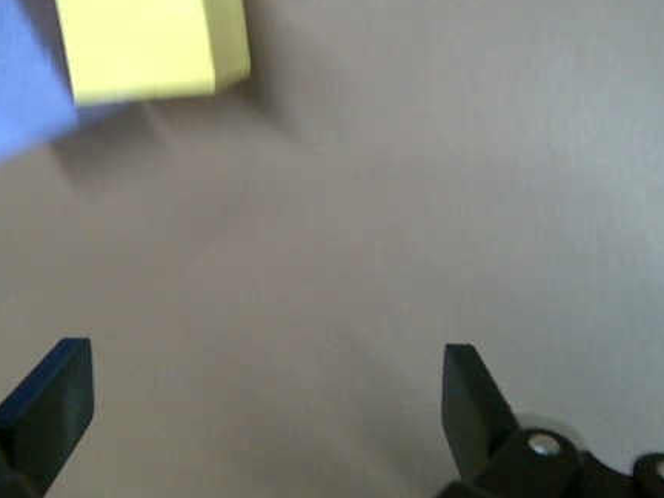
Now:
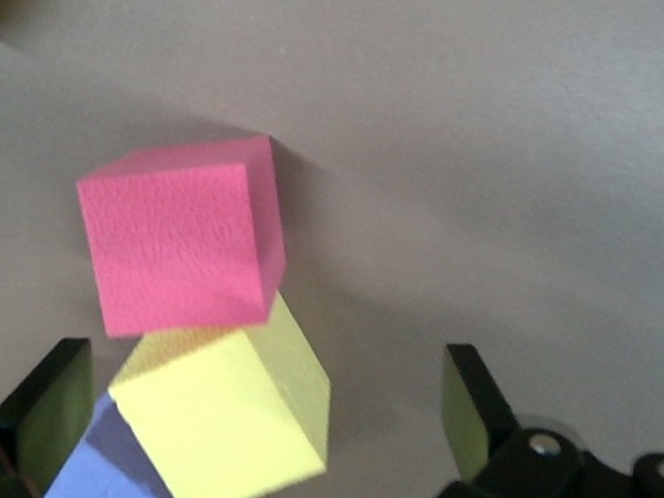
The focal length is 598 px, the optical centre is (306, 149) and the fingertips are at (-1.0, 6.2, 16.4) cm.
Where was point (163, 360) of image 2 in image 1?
out of view
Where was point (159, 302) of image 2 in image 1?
out of view
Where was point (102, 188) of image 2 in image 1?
out of view
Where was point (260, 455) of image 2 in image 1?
[161, 51]
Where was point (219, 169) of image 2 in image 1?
out of view
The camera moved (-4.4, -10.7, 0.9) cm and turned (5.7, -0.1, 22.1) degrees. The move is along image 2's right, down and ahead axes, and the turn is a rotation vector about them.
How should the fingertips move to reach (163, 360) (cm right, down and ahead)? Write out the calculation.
In image 1: out of view, so can't triangulate
Estimated depth ≈ 22.3 cm
Right of the camera = (x - centre x) * depth / focal length = (163 - 306) * 22.3 / 598 = -5.3 cm
Down from the camera = (y - centre y) * depth / focal length = (360 - 149) * 22.3 / 598 = 7.9 cm
Offset = (right, down, depth) - fingertips = (-5.3, 7.9, 22.3) - (-1.0, 6.2, 16.4) = (-4.3, 1.7, 5.9) cm
Is that point where the fingertips would close? no
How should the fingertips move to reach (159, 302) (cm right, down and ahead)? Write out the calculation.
In image 1: out of view, so can't triangulate
Estimated depth ≈ 21.3 cm
Right of the camera = (x - centre x) * depth / focal length = (159 - 306) * 21.3 / 598 = -5.2 cm
Down from the camera = (y - centre y) * depth / focal length = (302 - 149) * 21.3 / 598 = 5.4 cm
Offset = (right, down, depth) - fingertips = (-5.2, 5.4, 21.3) - (-1.0, 6.2, 16.4) = (-4.2, -0.8, 4.9) cm
Is that point where the fingertips would close? no
